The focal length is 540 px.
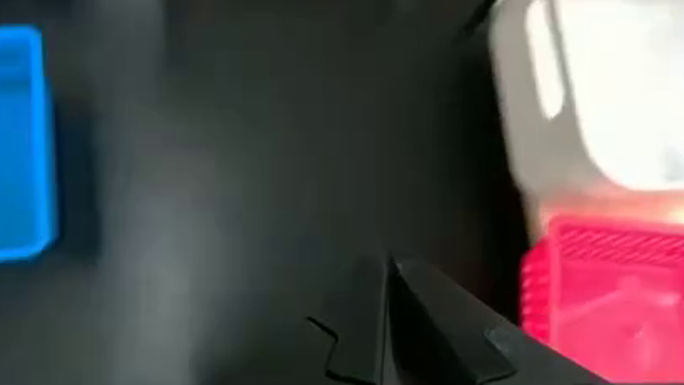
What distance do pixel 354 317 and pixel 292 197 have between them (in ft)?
0.82

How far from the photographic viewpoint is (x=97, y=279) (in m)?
0.30

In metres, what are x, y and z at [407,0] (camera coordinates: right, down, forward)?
(0.044, -0.128, 0.363)

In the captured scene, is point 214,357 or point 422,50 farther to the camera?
point 422,50

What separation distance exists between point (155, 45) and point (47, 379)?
0.645ft

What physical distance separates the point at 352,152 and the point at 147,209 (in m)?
0.12

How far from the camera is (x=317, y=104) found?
1.108 ft

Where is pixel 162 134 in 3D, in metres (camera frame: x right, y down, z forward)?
(-0.105, -0.034, 0.319)

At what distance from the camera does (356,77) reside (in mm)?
346

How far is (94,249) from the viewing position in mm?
299

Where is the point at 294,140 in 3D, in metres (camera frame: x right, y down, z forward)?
(-0.029, -0.031, 0.330)

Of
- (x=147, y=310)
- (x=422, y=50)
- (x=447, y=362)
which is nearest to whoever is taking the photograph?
(x=447, y=362)

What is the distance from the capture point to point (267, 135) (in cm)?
32.9

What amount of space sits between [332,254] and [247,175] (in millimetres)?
68

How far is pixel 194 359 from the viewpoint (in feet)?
0.97

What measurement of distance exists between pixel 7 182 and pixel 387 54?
0.773 ft

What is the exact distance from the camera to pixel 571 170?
0.793 feet

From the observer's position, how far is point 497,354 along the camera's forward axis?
6.5 centimetres

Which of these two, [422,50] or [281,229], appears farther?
[422,50]

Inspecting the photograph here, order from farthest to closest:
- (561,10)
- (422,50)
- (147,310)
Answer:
(422,50), (147,310), (561,10)

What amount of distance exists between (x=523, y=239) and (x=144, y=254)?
226 millimetres

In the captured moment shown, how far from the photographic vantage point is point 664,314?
0.32m

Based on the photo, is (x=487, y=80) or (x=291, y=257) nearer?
(x=291, y=257)
